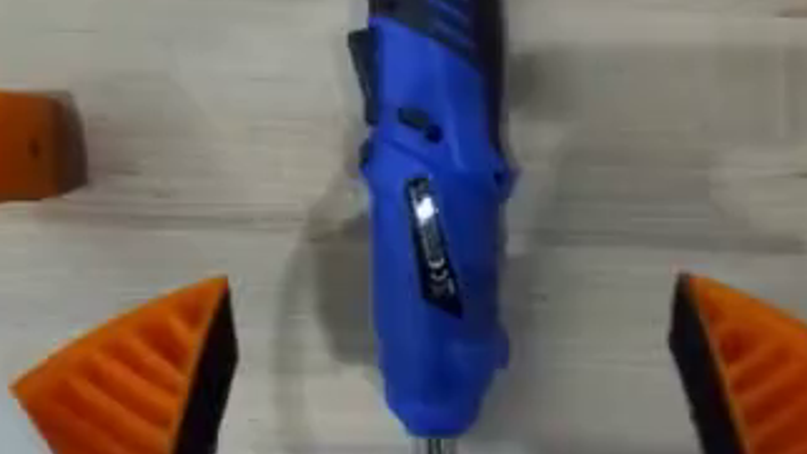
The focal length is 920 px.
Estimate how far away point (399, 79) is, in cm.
31.9
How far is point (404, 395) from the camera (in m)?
0.327
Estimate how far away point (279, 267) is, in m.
0.363
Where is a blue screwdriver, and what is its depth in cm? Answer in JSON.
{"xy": [432, 43], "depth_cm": 31.6}
